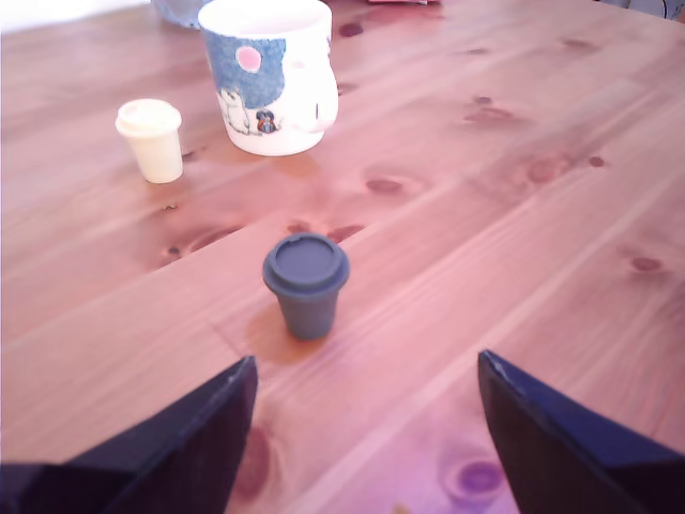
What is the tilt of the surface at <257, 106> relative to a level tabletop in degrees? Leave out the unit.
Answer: 86
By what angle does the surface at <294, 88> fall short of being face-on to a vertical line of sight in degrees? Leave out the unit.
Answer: 87
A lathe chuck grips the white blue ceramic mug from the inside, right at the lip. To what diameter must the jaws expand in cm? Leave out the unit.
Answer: 7
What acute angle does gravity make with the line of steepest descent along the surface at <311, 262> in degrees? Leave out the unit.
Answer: 86
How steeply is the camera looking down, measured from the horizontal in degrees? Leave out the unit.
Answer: 43
